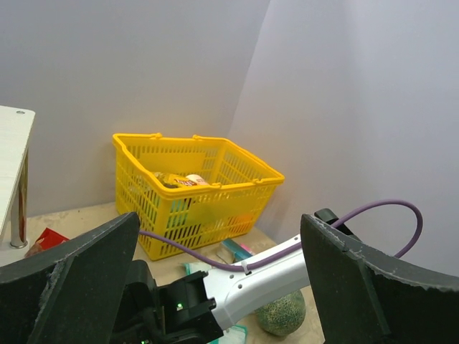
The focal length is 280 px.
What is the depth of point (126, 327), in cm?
31.3
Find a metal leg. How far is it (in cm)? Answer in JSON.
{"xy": [18, 218], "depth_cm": 53.5}
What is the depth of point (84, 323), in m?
0.093
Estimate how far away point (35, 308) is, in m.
0.070
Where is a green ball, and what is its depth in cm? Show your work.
Location: (282, 315)
Edges: (261, 327), (304, 306)
Size in pixels = √((304 - 261)² + (327 - 306)²) = 48 px
Actual size ≈ 10.6 cm
Depth = focal length · actual size / size in pixels = 280 · 10.6 / 48 = 61.8 cm
